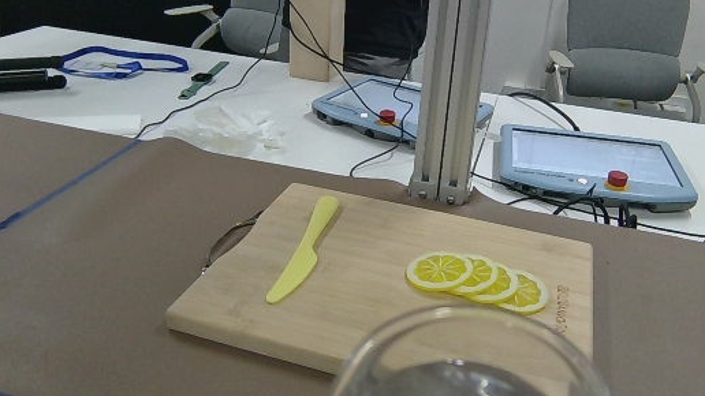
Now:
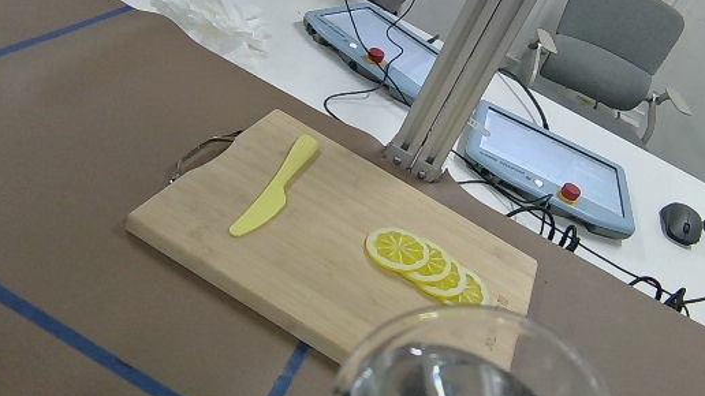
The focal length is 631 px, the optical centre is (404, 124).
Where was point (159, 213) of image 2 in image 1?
[194, 303]
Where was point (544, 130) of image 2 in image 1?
[574, 132]
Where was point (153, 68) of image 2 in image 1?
[170, 184]
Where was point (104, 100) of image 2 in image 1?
[128, 223]
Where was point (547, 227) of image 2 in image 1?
[600, 218]
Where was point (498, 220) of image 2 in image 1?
[539, 219]
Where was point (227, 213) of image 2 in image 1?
[261, 285]
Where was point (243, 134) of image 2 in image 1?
[265, 213]
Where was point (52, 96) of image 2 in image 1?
[79, 233]
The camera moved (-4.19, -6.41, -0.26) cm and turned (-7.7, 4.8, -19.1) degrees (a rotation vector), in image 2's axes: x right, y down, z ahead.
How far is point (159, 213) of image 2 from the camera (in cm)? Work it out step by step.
Match in image 1: (194, 303)
Lens distortion: small
Without the rotation = (194, 303) rotated by (7.7, -4.8, 19.1) degrees = (105, 133)
Shift in y = 133 - 213 = -80 px
Pixels from centre = 133 - 124 = 9 px
Depth = (focal length * move down - pixels from centre * move ahead) / shift = (631 * (-6.41) - 9 * (-0.26)) / (-80) = (-4044.71 - (-2.34)) / (-80) = -4042.37 / (-80) = 50.5 cm
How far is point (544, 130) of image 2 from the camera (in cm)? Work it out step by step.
Match in image 1: (574, 132)
Lens distortion: small
Without the rotation = (574, 132) rotated by (7.7, -4.8, 19.1) degrees = (522, 95)
Shift in y = 95 - 130 = -35 px
Pixels from centre = 95 - 124 = -29 px
Depth = (focal length * move down - pixels from centre * move ahead) / shift = (631 * (-6.41) - (-29) * (-0.26)) / (-35) = (-4044.71 - 7.54) / (-35) = -4052.25 / (-35) = 115.8 cm
